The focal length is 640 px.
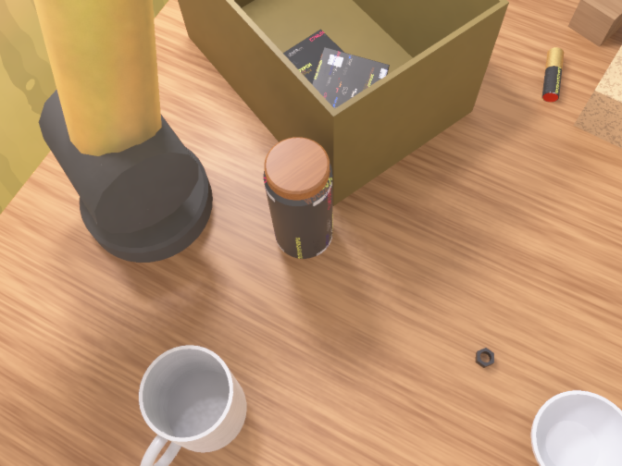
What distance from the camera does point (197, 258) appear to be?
678 mm

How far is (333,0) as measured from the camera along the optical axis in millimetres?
813

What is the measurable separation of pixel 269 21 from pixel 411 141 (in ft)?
0.836

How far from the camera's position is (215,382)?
2.033ft

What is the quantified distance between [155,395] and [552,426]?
36.2 centimetres

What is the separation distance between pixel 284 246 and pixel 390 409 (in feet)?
0.620

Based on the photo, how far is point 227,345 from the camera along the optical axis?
0.638 meters

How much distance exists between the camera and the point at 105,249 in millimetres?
677

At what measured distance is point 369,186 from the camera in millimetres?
706

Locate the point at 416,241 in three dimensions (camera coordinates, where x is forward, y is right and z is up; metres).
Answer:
(0.677, 0.111, -0.009)

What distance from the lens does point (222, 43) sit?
2.275 ft

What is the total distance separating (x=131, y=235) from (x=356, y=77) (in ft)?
0.971

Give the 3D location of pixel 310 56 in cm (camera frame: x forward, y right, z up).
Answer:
(74.2, -0.1, 20.4)

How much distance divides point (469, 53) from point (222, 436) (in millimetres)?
423

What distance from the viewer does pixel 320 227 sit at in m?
0.612

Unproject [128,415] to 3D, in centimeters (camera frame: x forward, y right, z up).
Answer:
(61.3, -17.6, -17.6)

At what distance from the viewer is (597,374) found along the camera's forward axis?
61.6 centimetres
